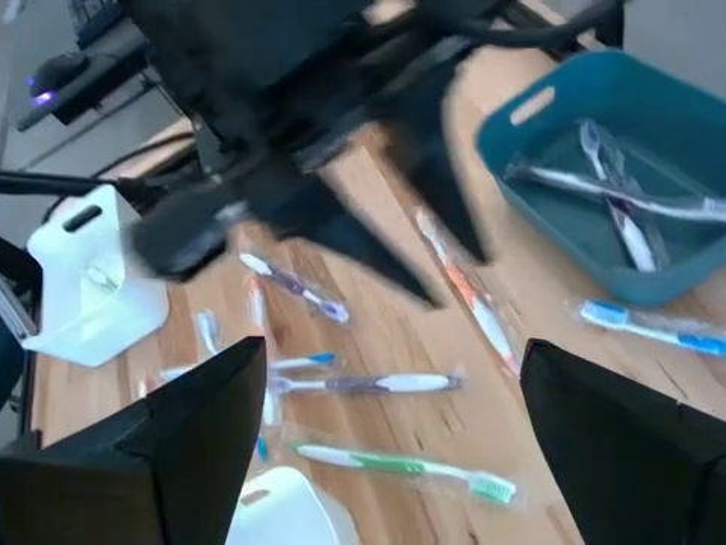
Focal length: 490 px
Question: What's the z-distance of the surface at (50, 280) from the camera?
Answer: Depth: 0.599 metres.

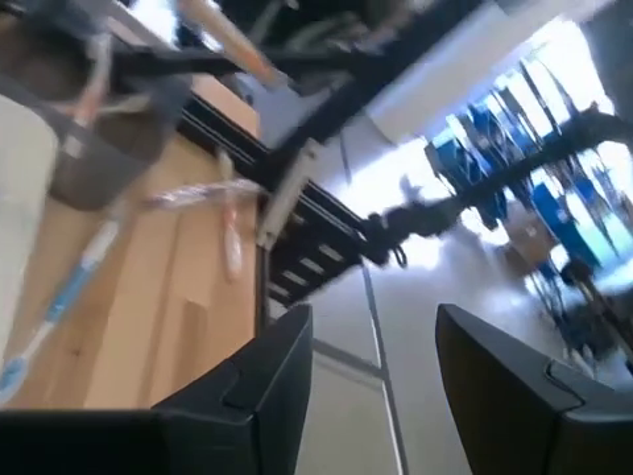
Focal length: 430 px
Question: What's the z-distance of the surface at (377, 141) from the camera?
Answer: Depth: 4.414 metres.

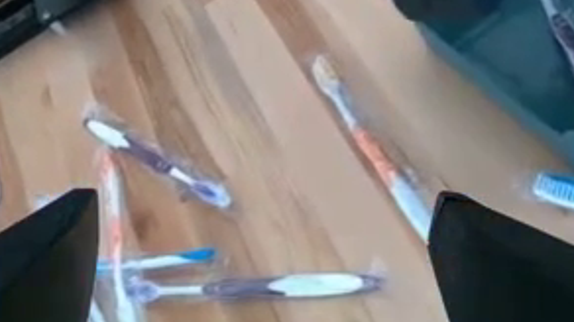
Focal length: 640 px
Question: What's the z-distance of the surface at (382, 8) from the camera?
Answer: Depth: 0.516 metres.

